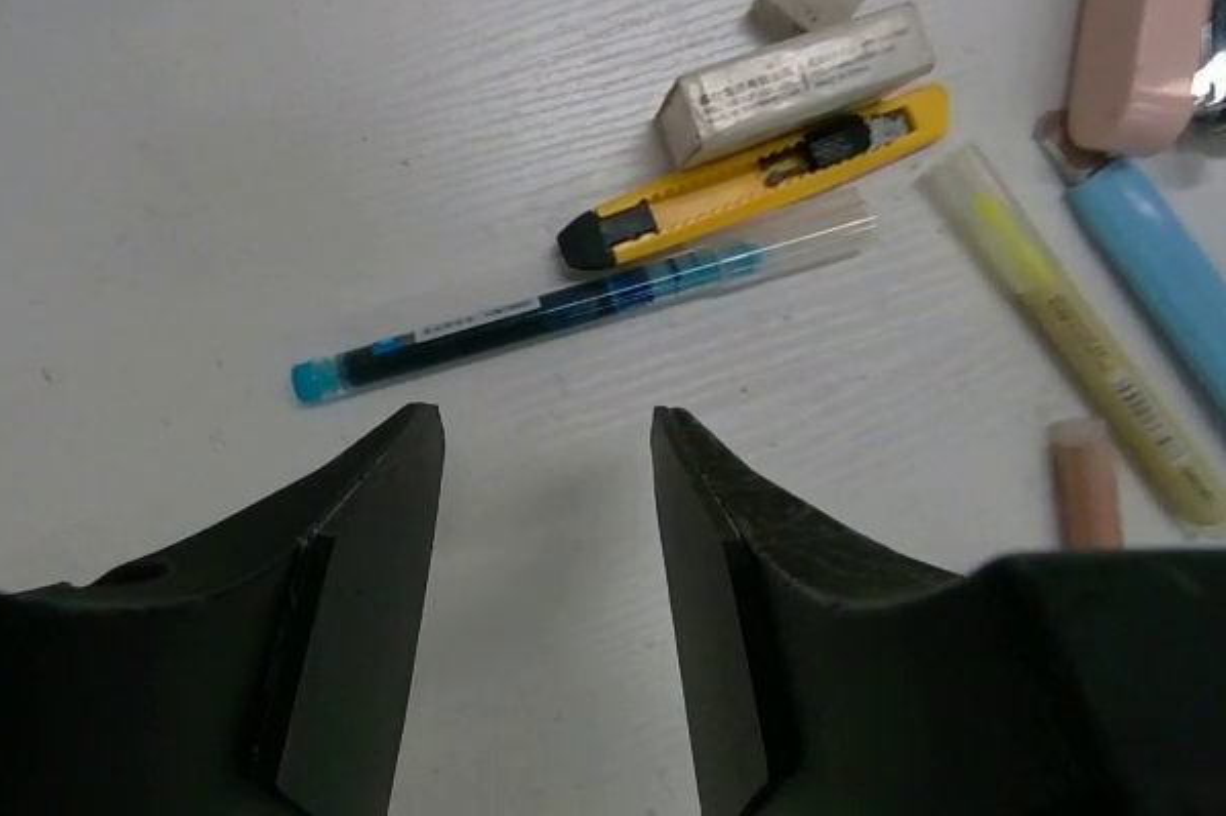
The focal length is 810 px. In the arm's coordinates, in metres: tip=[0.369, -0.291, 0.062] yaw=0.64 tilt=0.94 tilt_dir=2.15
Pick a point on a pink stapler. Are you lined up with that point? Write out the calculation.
Pink stapler: pixel (1145, 17)
Going straight down, the gripper lands at: (535, 411)
Error right in the image ≈ 0.138 m
Error up in the image ≈ 0.089 m
Image right, in the arm's axes = (cos(yaw), sin(yaw)) = (cos(0.64), sin(0.64)) = (0.802, 0.597)
Image up, in the arm's axes = (-sin(yaw), cos(yaw)) = (-0.597, 0.802)
Move = error right * image right + error up * image up = 0.138 * (0.802, 0.597) + 0.089 * (-0.597, 0.802) = (0.058, 0.154) m
Target = tip + move = (0.369, -0.291) + (0.058, 0.154) = (0.427, -0.137) m
Distance to move = sqrt(0.058^2 + 0.154^2) = 0.165 m
Lined up (within 0.02 m)? 0.165 >= 0.02, so no
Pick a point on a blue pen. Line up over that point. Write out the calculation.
Blue pen: pixel (529, 308)
Going straight down, the gripper lands at: (535, 411)
Error right in the image ≈ -0.002 m
Error up in the image ≈ 0.024 m
Image right, in the arm's axes = (cos(yaw), sin(yaw)) = (cos(0.64), sin(0.64)) = (0.802, 0.597)
Image up, in the arm's axes = (-sin(yaw), cos(yaw)) = (-0.597, 0.802)
Move = error right * image right + error up * image up = -0.002 * (0.802, 0.597) + 0.024 * (-0.597, 0.802) = (-0.016, 0.018) m
Target = tip + move = (0.369, -0.291) + (-0.016, 0.018) = (0.353, -0.273) m
Distance to move = sqrt((-0.016)^2 + 0.018^2) = 0.024 m
Lined up before the move (within 0.02 m)? 0.024 >= 0.02, so no
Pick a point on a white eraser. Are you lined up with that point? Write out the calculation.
White eraser: pixel (796, 83)
Going straight down, the gripper lands at: (535, 411)
Error right in the image ≈ 0.053 m
Error up in the image ≈ 0.070 m
Image right, in the arm's axes = (cos(yaw), sin(yaw)) = (cos(0.64), sin(0.64)) = (0.802, 0.597)
Image up, in the arm's axes = (-sin(yaw), cos(yaw)) = (-0.597, 0.802)
Move = error right * image right + error up * image up = 0.053 * (0.802, 0.597) + 0.070 * (-0.597, 0.802) = (0.001, 0.088) m
Target = tip + move = (0.369, -0.291) + (0.001, 0.088) = (0.370, -0.203) m
Distance to move = sqrt(0.001^2 + 0.088^2) = 0.088 m
Lined up (within 0.02 m)? 0.088 >= 0.02, so no
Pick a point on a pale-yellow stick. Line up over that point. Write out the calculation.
Pale-yellow stick: pixel (1073, 331)
Going straight down, the gripper lands at: (535, 411)
Error right in the image ≈ 0.132 m
Error up in the image ≈ 0.019 m
Image right, in the arm's axes = (cos(yaw), sin(yaw)) = (cos(0.64), sin(0.64)) = (0.802, 0.597)
Image up, in the arm's axes = (-sin(yaw), cos(yaw)) = (-0.597, 0.802)
Move = error right * image right + error up * image up = 0.132 * (0.802, 0.597) + 0.019 * (-0.597, 0.802) = (0.095, 0.094) m
Target = tip + move = (0.369, -0.291) + (0.095, 0.094) = (0.464, -0.197) m
Distance to move = sqrt(0.095^2 + 0.094^2) = 0.134 m
Lined up before the move (within 0.02 m)? 0.134 >= 0.02, so no
